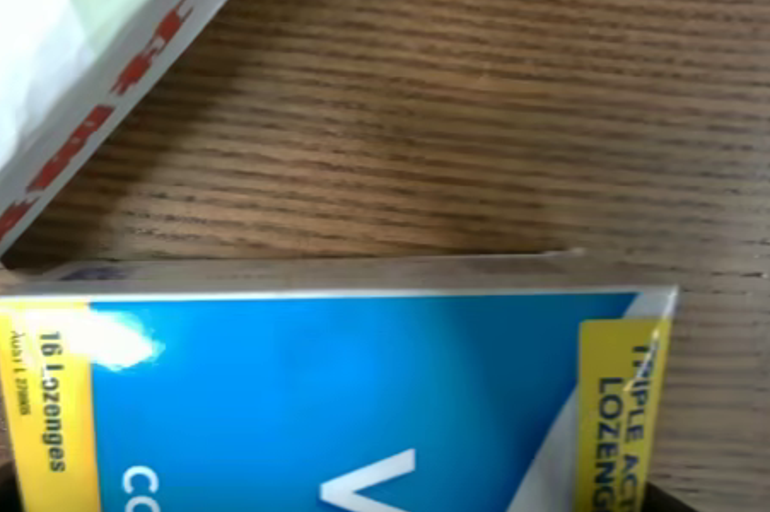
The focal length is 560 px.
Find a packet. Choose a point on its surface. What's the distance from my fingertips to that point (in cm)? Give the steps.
Where the fingertips would meet: at (310, 472), depth ≈ 9.5 cm
Packet: at (313, 418), depth ≈ 6.3 cm
Forward = object depth - fingertip depth = 6.3 - 9.5 = -3.2 cm
Right of the fingertips ≈ 0.1 cm
Down from the fingertips ≈ -1.7 cm
Total distance = √(forward² + right² + down²) = √((-3.2)² + 0.1² + (-1.7)²) = 3.6 cm
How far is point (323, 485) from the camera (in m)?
0.065
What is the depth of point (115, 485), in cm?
6.5
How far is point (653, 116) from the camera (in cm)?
8.5
